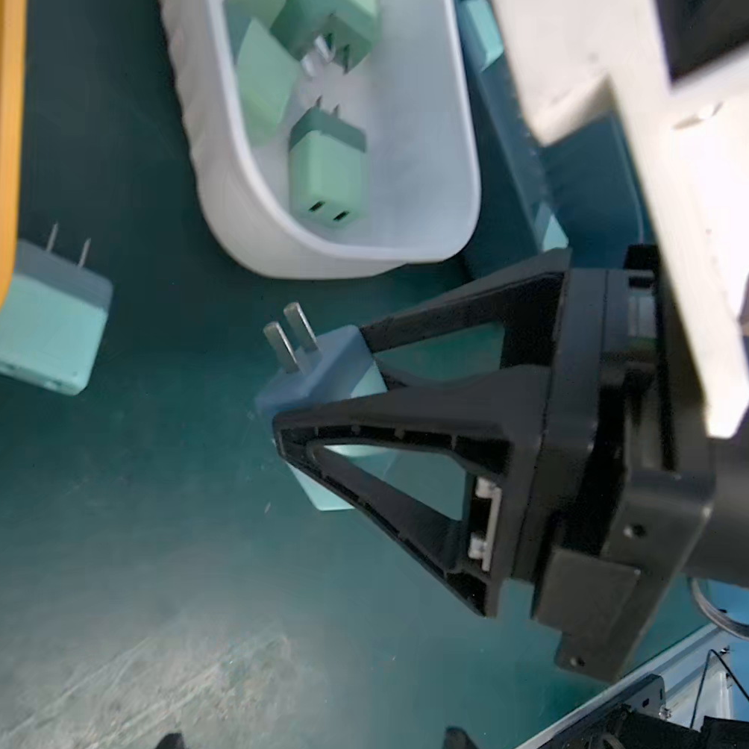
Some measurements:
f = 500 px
Does the TCP fall short of the light blue plug seen at 37,346 after 70 mm along its heading? yes
Tell me which way, left or right, the TCP should go for the light blue plug seen at 37,346. left
Homework: in the wrist camera image, how far above or below the gripper axis is the light blue plug seen at 37,346 in mm? up 34
